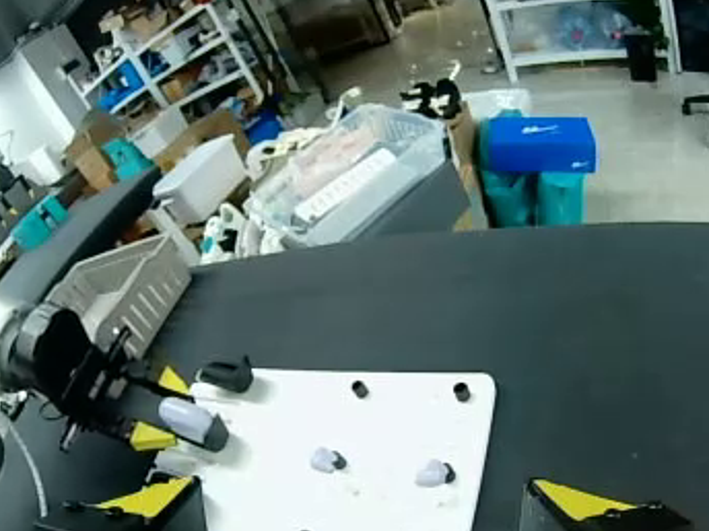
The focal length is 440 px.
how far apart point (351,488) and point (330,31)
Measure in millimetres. 5762 millimetres
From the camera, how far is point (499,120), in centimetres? 131.8 centimetres
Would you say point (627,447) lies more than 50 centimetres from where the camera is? nope
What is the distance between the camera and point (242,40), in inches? 123.6 inches
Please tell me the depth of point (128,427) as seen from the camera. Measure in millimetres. 316 millimetres
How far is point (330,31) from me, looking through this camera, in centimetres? 504.9 centimetres
